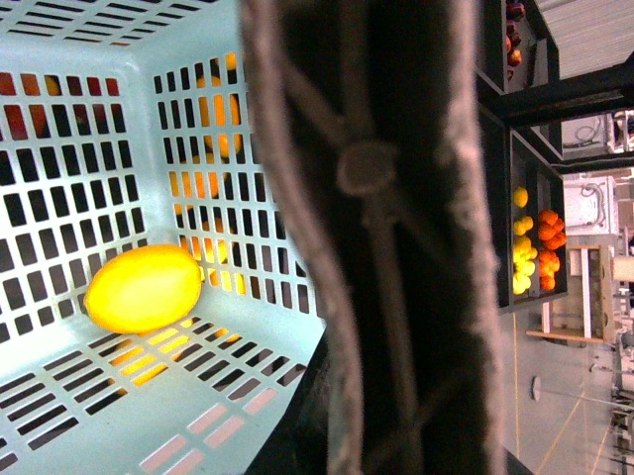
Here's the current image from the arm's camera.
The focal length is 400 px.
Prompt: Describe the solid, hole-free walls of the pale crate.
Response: The crate's walls are not solid; they are covered in rows of rectangular holes.

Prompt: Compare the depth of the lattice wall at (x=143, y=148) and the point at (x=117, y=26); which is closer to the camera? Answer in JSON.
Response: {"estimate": "point at (x=117, y=26)"}

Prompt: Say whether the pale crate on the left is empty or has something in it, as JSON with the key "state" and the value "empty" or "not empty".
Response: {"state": "not empty"}

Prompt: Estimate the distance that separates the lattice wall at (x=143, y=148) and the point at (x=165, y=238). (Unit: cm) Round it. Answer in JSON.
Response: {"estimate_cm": 8}

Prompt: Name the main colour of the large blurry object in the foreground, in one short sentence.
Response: The large blurry object in the foreground is mainly black.

